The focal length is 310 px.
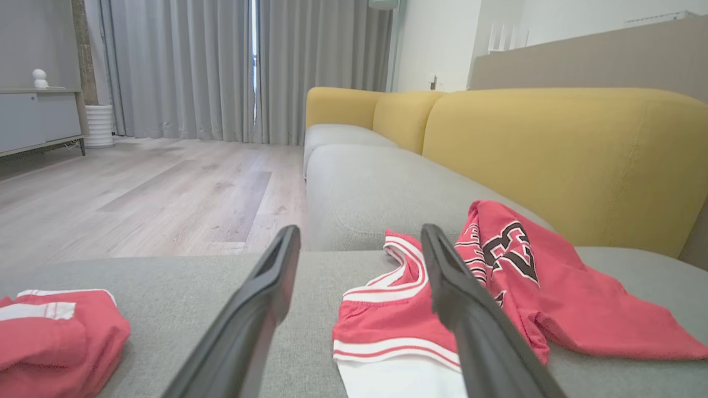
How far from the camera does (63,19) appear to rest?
8.085ft

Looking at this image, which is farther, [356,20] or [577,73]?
[356,20]

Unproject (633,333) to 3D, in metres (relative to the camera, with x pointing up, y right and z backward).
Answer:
(-0.135, 0.280, -0.285)

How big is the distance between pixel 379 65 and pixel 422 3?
0.99 m

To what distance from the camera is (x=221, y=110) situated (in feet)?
11.03

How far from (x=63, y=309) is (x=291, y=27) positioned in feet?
11.81

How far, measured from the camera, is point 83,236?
3.802 ft

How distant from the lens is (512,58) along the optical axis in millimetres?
1476

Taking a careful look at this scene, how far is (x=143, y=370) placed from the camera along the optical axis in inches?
8.65

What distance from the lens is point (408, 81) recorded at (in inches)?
113.50

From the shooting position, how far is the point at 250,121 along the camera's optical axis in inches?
135.93

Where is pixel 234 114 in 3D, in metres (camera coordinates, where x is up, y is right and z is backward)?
(0.928, -1.308, -3.399)

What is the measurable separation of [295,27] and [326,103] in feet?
3.80

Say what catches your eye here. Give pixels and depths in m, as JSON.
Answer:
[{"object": "garment", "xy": [520, 284], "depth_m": 0.320}]

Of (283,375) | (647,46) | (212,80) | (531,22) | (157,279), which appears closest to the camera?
(283,375)

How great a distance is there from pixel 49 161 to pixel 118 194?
1.05 metres

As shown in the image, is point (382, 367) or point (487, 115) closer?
point (382, 367)

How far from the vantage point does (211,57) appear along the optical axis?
3.21m
